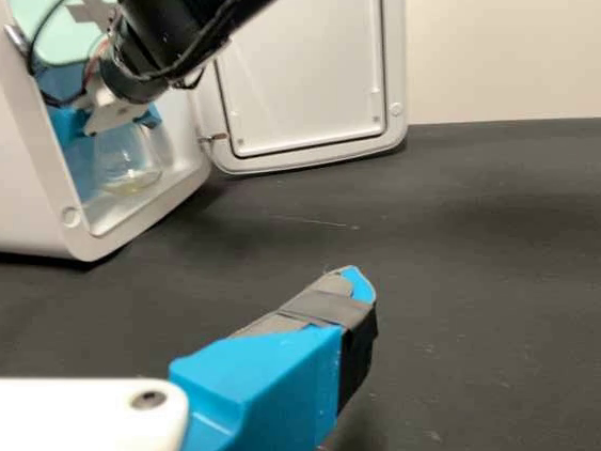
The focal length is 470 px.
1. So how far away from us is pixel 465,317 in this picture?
The depth is 33.0 centimetres.
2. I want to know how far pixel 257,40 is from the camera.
Depth: 58.8 centimetres.
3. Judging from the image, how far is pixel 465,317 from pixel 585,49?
The distance is about 51.0 centimetres.
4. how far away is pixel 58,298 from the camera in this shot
It's 41.7 centimetres away.
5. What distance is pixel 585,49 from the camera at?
About 65.5 centimetres from the camera.
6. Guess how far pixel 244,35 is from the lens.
Looks like 58.5 centimetres.
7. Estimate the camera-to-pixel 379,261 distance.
Roughly 41.1 centimetres.
